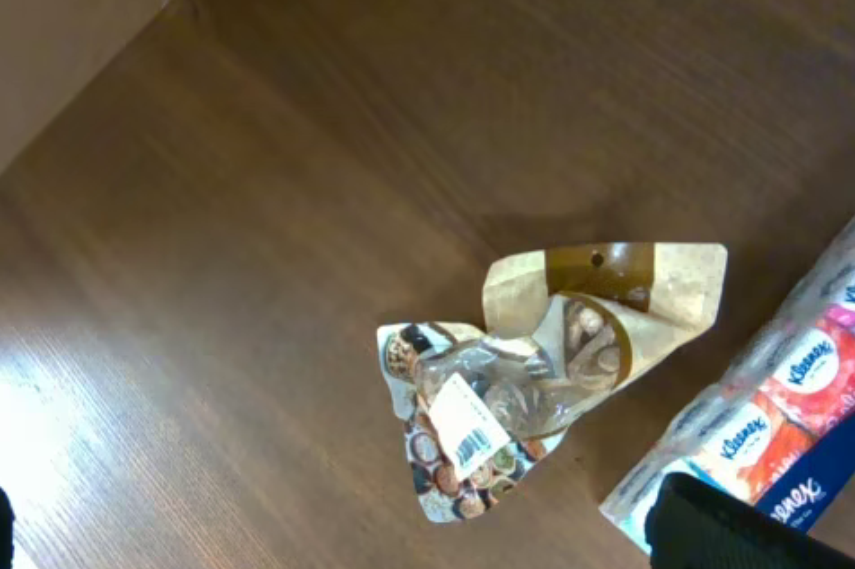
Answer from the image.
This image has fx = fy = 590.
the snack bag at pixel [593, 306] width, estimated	0.104 meters
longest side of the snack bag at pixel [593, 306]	0.206 meters
